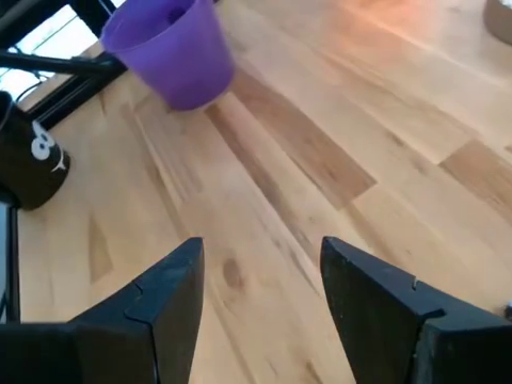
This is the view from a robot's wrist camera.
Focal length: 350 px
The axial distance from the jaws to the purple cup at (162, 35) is 30.9 cm.
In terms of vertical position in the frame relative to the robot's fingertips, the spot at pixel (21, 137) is further up.
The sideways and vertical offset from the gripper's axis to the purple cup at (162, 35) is 8.9 cm to the left and 8.3 cm up.
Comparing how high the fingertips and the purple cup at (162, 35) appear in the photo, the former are lower.
